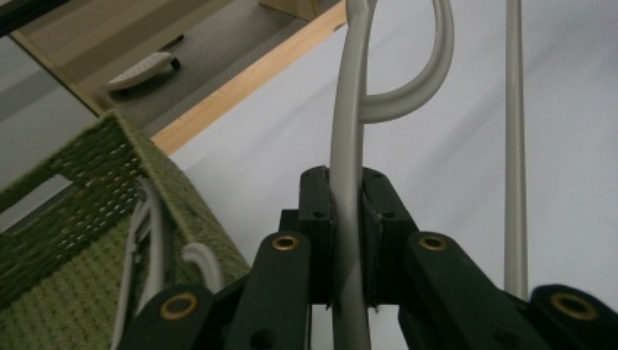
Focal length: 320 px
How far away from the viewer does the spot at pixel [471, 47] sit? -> That's 0.416 m.
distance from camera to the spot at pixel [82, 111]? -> I'd say 1.227 m.
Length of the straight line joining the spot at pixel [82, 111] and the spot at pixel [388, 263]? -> ~1.487 m
